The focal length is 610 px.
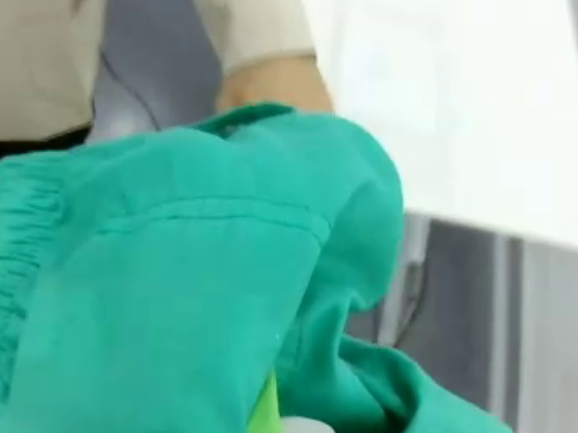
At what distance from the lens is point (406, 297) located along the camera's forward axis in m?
1.859

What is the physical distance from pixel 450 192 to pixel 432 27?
30.7 cm

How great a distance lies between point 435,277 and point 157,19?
1.209 meters

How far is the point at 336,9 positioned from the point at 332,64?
11.2 centimetres

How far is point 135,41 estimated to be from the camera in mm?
1855

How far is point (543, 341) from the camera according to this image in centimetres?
176.9

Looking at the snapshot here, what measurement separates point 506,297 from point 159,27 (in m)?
1.418

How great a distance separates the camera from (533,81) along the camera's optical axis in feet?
3.518

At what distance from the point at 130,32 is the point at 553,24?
127.2 cm

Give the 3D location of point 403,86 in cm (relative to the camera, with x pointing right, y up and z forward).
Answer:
(18.6, 21.1, 97.8)

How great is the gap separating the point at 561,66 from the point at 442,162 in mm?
389

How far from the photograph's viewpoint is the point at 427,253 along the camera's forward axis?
1.932 metres

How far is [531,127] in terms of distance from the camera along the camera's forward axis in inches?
40.88

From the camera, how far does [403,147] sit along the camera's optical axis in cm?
94.2

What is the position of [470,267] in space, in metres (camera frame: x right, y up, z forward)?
(0.596, -0.160, 1.962)

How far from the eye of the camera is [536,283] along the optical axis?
6.067ft

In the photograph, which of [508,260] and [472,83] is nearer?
[472,83]

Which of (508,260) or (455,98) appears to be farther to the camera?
(508,260)

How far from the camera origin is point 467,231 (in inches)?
78.58

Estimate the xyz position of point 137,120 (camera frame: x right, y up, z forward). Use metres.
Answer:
(-0.441, 0.285, 1.764)
